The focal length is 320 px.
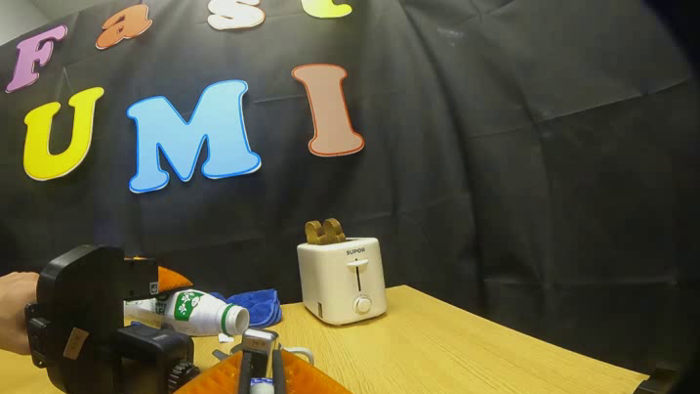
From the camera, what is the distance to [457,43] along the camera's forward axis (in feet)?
2.528

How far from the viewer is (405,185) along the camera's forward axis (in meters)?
0.846

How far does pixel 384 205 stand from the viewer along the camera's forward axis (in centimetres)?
84.1

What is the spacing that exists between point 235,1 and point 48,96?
795 mm

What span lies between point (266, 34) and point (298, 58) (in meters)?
0.164

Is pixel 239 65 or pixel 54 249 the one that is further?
pixel 239 65

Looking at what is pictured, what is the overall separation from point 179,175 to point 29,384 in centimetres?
64.1

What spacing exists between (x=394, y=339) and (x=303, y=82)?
77.1cm

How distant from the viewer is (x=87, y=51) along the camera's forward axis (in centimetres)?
69.4

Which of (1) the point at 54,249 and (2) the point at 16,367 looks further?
(1) the point at 54,249

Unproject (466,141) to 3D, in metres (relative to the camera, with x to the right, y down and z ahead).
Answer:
(0.311, -0.162, 0.760)

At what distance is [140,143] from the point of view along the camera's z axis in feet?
2.214

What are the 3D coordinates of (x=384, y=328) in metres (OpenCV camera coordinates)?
(0.070, 0.241, 0.475)

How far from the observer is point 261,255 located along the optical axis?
2.395ft

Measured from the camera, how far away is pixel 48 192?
541mm

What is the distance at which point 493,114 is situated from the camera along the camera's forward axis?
0.696m

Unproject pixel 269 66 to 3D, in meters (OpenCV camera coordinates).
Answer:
(-0.210, -0.447, 0.839)

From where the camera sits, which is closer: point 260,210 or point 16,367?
point 16,367

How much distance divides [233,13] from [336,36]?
0.388m

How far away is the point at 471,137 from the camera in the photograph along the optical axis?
0.749 m

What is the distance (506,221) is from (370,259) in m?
0.353
